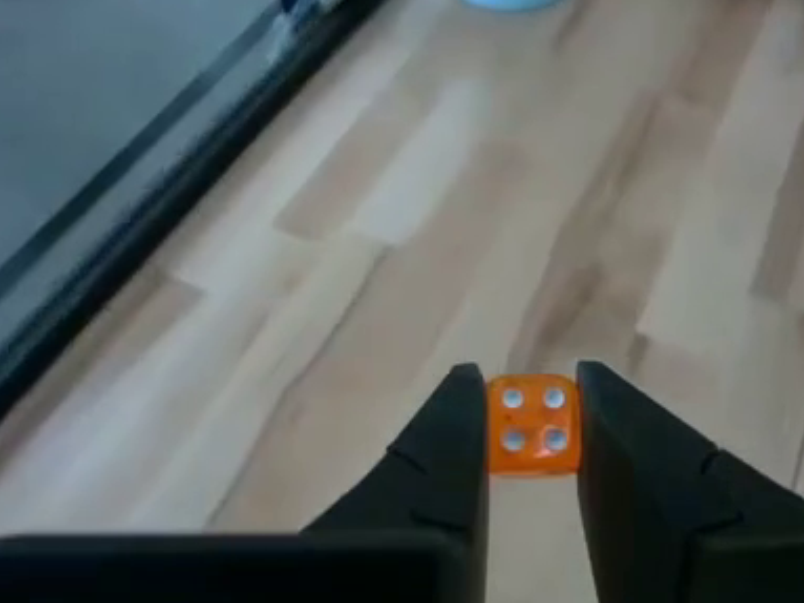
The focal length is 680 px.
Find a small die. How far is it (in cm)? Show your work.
Position in the image: (532, 427)
Endpoints: (534, 375), (534, 473)
Size in the image = 473 - 375 = 98 px
Real size: about 1.4 cm
Depth = focal length * real size / size in the image = 680 * 1.4 / 98 = 9.7 cm
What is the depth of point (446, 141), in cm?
43.1
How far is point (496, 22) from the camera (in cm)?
49.9
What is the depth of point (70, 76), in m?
2.042
